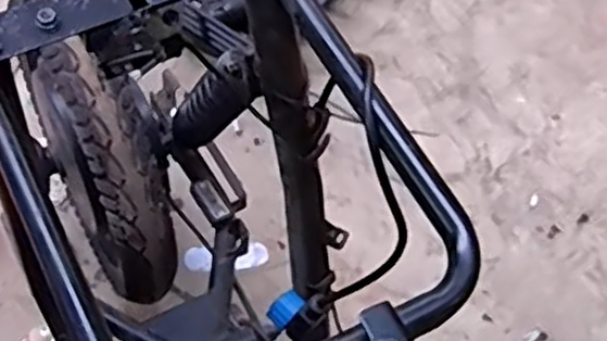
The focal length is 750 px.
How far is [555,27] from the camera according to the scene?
1422 millimetres

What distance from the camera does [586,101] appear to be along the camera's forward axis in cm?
135.3

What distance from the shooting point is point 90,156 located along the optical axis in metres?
0.708

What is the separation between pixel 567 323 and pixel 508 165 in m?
0.260

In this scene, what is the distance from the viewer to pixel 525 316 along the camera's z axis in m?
1.138

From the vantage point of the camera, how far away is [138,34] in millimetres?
487

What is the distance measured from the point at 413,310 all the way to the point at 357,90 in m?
0.142

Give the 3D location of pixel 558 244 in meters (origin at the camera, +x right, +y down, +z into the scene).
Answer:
(0.373, 0.114, 1.210)

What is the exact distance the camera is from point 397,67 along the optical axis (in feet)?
4.331

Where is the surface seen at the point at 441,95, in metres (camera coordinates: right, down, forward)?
(0.217, -0.122, 1.298)

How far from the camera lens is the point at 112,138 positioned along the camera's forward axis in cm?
70.2

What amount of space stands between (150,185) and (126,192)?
2.5cm

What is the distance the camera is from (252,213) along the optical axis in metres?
1.137

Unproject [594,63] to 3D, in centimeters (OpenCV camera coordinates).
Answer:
(48.0, -17.8, 139.0)

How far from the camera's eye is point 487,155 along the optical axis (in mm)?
1266
